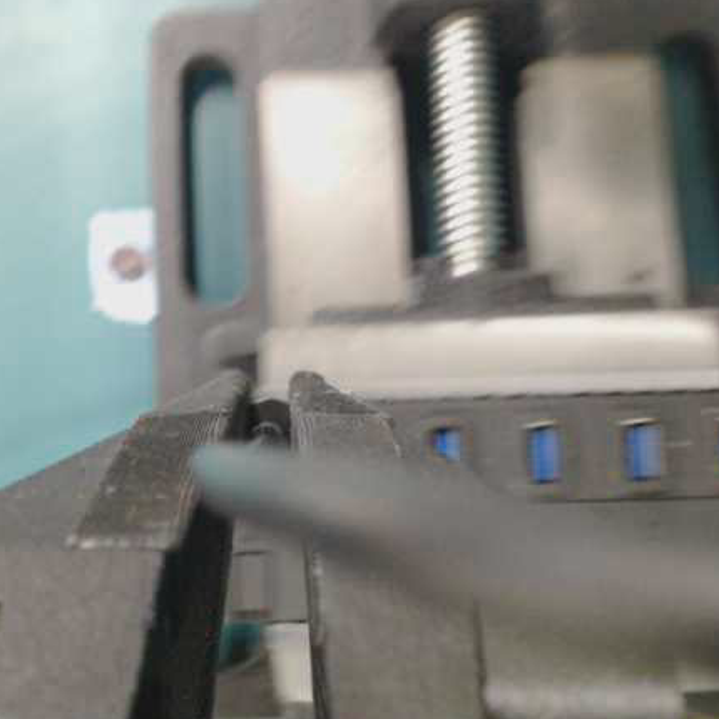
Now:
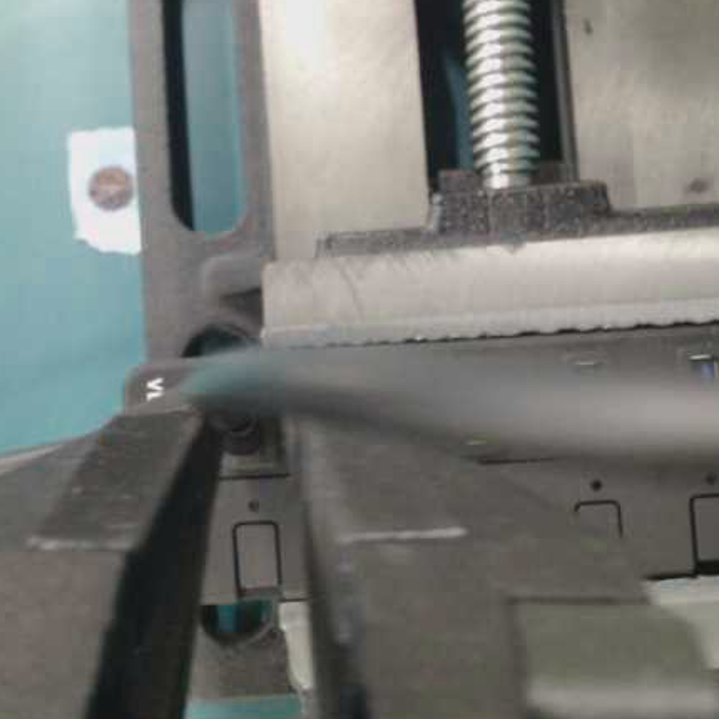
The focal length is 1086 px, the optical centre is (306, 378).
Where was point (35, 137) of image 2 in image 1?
[63, 217]
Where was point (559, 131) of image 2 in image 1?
[522, 225]
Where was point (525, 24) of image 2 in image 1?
[497, 133]
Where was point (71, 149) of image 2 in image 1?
[92, 231]
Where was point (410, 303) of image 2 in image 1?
[388, 368]
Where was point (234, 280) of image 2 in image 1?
[235, 346]
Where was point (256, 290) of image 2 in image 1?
[253, 355]
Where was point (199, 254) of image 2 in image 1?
[206, 322]
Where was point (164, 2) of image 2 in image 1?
[180, 107]
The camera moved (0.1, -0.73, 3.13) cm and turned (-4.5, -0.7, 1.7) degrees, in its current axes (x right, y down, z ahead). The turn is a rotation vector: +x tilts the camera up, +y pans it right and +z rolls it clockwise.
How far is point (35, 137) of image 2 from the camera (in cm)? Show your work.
In image 1: (63, 217)
Lens distortion: small
Without the rotation = (63, 217) rotated by (4.5, 0.7, -1.7) degrees = (67, 136)
Parallax in x = 67 − 35 = 32 px
Pixels from centre = 67 − 306 = -239 px
Depth = (focal length × move right − pixels from centre × move ahead) / parallax = (1086 × 0.1 − (-239) × 3.13) / 32 = (108.6 − (-748.07)) / 32 = 856.67 / 32 = 26.8 cm
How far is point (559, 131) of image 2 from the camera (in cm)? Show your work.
In image 1: (522, 225)
Lens distortion: small
Without the rotation = (522, 225) rotated by (4.5, 0.7, -1.7) degrees = (533, 130)
Parallax in x = 533 − 559 = -26 px
Pixels from centre = 533 − 306 = 227 px
Depth = (focal length × move right − pixels from centre × move ahead) / parallax = (1086 × 0.1 − 227 × 3.13) / (-26) = (108.6 − 710.51) / (-26) = -601.91 / (-26) = 23.2 cm
